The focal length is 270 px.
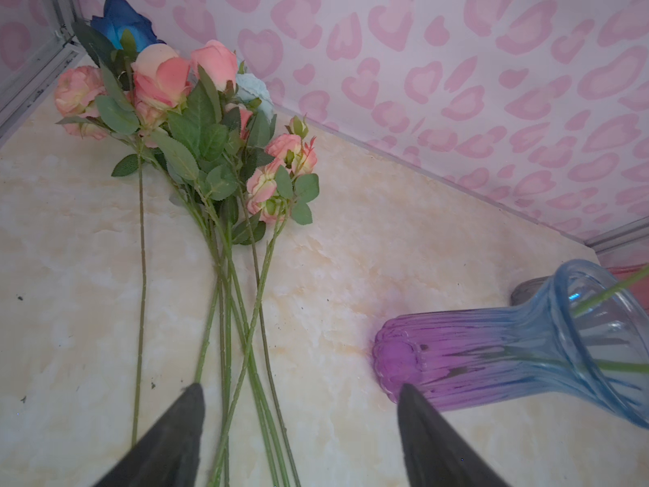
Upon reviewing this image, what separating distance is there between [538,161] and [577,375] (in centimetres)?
53.1

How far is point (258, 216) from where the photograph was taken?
337 mm

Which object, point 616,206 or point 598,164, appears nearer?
point 598,164

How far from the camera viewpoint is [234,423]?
0.264 metres

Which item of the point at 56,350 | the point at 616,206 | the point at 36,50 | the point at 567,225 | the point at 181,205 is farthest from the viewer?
the point at 567,225

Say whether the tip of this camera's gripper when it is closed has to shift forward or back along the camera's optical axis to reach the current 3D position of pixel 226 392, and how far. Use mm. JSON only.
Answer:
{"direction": "forward", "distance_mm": 176}

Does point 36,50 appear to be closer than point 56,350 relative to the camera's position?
No

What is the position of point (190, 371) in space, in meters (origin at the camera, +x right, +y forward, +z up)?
(-0.136, 0.265, -0.122)

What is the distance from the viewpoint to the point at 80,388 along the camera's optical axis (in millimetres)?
222

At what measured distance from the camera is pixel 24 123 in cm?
28.7

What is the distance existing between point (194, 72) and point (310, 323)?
310 millimetres

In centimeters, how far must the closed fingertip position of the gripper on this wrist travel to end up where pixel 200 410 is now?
3.2

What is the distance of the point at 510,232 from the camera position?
24.28 inches

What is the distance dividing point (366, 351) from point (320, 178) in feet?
0.839

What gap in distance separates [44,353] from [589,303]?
0.455 meters

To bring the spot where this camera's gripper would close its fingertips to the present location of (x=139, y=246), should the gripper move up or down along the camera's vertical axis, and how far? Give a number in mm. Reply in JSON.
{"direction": "up", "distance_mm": 48}

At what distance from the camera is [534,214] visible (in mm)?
706

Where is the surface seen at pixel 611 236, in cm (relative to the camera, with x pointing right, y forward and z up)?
(69.1, 73.4, 1.6)

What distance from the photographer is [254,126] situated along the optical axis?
0.392m

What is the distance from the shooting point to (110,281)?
0.866ft

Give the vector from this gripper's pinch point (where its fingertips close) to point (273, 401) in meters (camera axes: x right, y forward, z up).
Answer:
(-0.045, 0.195, -0.107)

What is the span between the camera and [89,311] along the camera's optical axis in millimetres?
247

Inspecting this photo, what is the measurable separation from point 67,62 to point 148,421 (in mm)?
470

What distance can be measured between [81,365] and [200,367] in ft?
0.340

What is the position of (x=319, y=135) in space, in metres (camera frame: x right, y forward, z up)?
(-0.012, 0.491, 0.181)

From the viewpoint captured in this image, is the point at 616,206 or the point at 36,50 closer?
the point at 36,50

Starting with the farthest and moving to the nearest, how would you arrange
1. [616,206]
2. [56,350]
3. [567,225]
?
[567,225] > [616,206] > [56,350]
